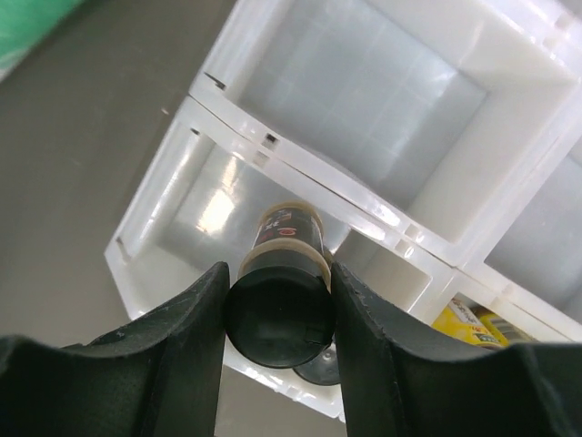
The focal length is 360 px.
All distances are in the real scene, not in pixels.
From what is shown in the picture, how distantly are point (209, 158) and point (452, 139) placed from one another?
0.572ft

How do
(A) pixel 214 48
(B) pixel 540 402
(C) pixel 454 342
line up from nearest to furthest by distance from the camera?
(B) pixel 540 402 < (C) pixel 454 342 < (A) pixel 214 48

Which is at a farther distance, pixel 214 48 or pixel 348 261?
pixel 348 261

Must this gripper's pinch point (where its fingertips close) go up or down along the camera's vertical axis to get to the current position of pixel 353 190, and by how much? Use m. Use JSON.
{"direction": "up", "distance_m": 0.036}

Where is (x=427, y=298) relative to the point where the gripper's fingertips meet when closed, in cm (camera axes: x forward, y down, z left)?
(5.4, 2.4, -8.2)

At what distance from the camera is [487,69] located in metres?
0.219

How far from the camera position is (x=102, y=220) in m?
0.262

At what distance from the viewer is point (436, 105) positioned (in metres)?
0.248

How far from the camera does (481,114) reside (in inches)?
9.53

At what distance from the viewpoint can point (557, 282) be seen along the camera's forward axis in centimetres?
29.1

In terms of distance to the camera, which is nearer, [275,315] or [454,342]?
[454,342]

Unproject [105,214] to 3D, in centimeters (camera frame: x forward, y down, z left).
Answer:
(26.0, -0.5, 13.6)

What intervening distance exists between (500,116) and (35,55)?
0.984ft

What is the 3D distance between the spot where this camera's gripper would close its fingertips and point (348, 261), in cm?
13.7

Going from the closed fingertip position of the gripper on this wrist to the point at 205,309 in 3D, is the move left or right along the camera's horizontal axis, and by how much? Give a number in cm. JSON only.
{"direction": "left", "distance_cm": 2.0}

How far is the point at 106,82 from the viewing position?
0.236 m

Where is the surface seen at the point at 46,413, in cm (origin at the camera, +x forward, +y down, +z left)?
(3.9, 2.1, 2.7)

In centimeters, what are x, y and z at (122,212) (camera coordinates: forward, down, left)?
(26.1, -0.7, 12.4)

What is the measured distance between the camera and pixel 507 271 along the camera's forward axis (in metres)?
0.287

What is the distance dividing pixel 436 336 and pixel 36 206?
0.283 metres

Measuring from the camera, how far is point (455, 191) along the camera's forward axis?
22.0 cm

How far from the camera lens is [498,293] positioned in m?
0.205

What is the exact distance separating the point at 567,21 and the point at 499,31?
0.092 ft

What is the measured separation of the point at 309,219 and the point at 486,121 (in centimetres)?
14.2

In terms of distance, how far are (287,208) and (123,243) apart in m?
0.114

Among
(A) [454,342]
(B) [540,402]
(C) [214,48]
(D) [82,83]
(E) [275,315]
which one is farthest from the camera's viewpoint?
(D) [82,83]

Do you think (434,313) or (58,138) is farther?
(58,138)
